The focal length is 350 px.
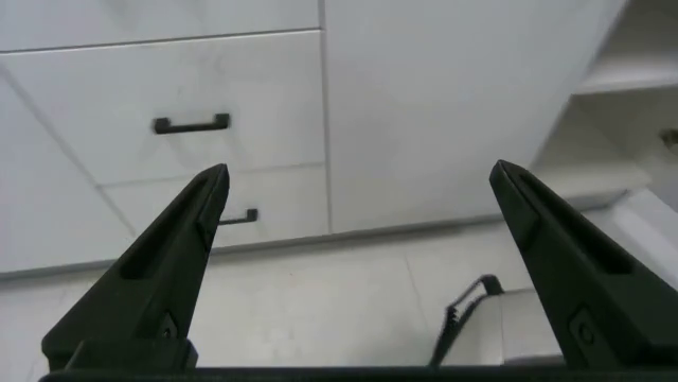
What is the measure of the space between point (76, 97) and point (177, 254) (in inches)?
18.97

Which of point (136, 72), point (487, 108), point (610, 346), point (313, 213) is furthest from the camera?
point (313, 213)

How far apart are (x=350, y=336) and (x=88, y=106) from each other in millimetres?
597

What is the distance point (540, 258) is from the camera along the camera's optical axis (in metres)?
0.100

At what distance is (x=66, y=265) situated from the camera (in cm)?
77.9

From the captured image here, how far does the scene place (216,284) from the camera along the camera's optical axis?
2.534 ft

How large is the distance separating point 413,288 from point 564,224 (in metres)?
0.711

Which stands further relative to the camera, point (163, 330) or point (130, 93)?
point (130, 93)

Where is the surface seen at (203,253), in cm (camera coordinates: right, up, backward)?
(-4.0, -1.7, -10.5)

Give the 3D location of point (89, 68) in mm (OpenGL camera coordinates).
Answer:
(-300, 154, -416)

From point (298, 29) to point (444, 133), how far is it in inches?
11.24

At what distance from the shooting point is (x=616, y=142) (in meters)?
0.858

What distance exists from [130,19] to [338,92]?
0.257 meters

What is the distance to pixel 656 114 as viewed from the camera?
0.762 metres

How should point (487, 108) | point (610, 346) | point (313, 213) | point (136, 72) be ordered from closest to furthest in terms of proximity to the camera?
1. point (610, 346)
2. point (136, 72)
3. point (487, 108)
4. point (313, 213)

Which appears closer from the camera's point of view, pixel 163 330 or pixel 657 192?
pixel 163 330

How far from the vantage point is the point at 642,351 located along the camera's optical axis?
6.5 centimetres

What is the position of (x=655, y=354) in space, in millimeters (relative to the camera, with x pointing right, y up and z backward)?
(59, -30, -64)

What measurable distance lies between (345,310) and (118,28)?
619 millimetres

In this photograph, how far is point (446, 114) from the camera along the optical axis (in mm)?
537

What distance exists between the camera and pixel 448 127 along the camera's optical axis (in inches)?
21.95

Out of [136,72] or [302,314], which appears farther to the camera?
[302,314]

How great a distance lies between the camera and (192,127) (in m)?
0.468
